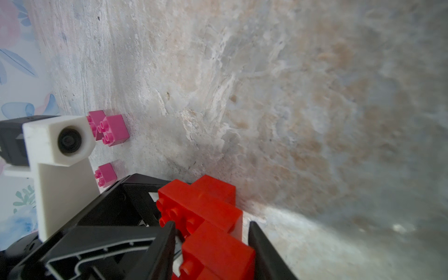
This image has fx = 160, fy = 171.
### The longer red block at <187, 206> remains still. In the picture, must the square red lego brick at <218, 257> travel down or up to get to it?
up

### Does steering the gripper right carry it toward the longer red block at <187, 206>?
no

